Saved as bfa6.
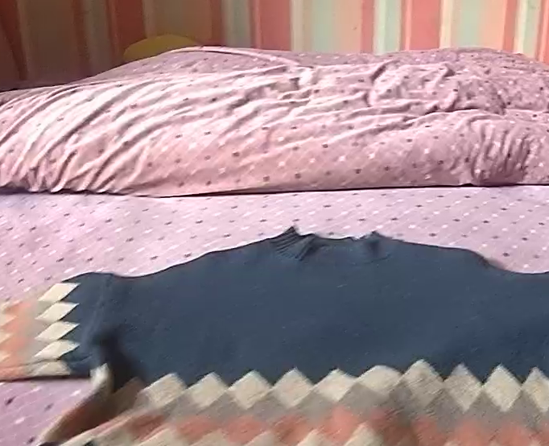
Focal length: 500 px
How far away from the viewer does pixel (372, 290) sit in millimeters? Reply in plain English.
Depth: 599 mm.
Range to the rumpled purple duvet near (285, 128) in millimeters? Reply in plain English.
I'd say 899 mm.
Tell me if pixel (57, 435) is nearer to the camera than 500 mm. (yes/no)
Yes
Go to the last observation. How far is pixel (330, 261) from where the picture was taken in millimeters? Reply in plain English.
Estimated at 662 mm.
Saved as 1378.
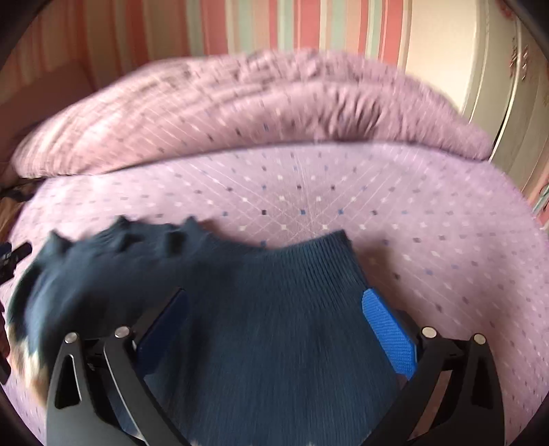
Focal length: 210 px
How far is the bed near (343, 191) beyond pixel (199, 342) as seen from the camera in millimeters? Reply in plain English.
Around 161 mm deeper.
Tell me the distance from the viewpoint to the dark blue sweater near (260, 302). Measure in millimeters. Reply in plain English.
Roughly 164 mm.
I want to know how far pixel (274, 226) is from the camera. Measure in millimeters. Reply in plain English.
266 mm.
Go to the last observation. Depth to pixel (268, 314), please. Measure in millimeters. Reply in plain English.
The depth is 156 mm.
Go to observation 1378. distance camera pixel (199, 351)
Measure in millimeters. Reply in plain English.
139 mm.
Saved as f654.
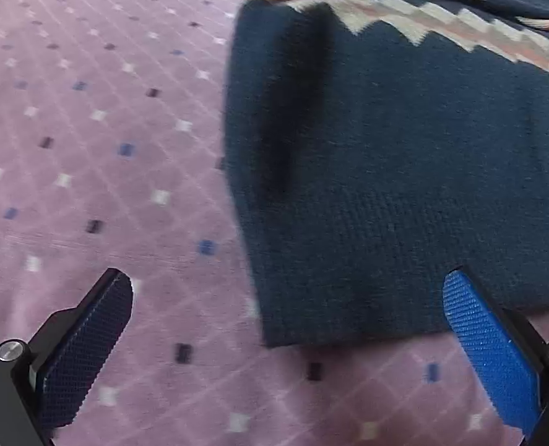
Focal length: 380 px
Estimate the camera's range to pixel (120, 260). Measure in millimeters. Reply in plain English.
166 mm, roughly.
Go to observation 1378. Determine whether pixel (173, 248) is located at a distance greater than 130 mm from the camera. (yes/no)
Yes
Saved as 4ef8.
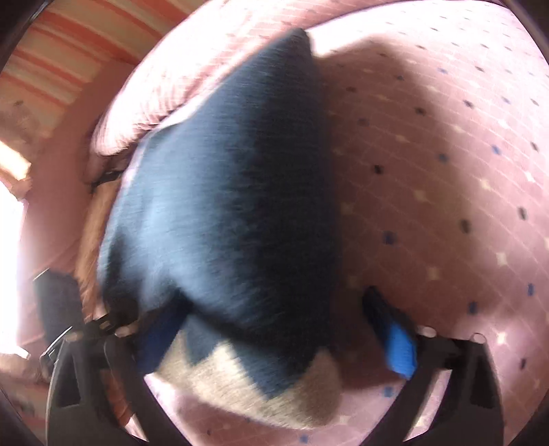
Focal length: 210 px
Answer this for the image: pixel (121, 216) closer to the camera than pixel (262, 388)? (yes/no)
No
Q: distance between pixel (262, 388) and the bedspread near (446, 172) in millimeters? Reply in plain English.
~169 mm
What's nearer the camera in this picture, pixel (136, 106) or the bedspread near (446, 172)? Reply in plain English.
Looks like the bedspread near (446, 172).
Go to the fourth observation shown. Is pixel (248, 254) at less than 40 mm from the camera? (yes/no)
No
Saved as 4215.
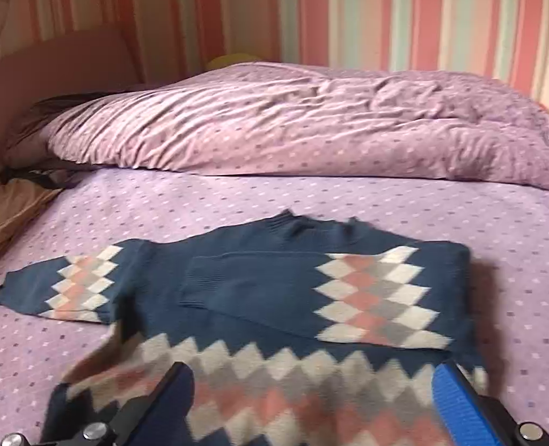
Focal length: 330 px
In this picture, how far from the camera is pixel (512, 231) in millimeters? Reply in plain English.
About 530 mm from the camera.
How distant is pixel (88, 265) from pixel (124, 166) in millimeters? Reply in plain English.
approx 399 mm
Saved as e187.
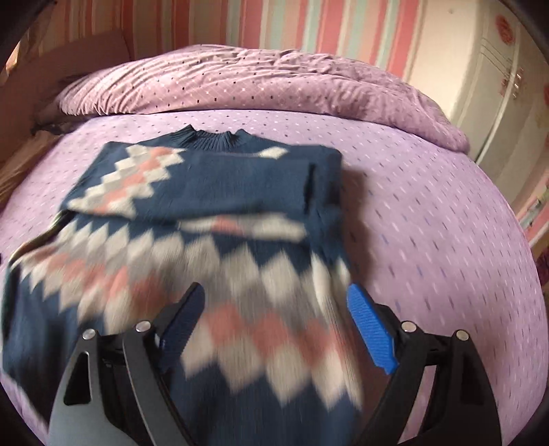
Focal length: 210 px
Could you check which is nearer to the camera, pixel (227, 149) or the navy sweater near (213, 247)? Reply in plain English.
the navy sweater near (213, 247)
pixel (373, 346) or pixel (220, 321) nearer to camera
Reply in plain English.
It looks like pixel (373, 346) is nearer.
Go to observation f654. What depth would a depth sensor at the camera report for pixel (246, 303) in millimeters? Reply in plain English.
Its depth is about 164 mm.
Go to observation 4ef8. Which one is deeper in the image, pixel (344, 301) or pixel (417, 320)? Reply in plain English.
It's pixel (344, 301).
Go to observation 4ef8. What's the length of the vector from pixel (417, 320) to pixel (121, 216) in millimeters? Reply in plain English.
approx 271 mm
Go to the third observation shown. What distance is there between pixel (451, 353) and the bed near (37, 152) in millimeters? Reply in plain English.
Around 244 mm, point to point.
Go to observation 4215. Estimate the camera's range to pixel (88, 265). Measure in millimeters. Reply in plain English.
Pixel (88, 265) sits about 562 mm away.
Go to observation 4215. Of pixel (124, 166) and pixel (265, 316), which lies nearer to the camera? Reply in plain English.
Pretty sure it's pixel (265, 316).
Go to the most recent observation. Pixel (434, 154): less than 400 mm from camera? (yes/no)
No
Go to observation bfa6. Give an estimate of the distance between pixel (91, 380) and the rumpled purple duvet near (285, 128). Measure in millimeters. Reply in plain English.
approx 563 mm
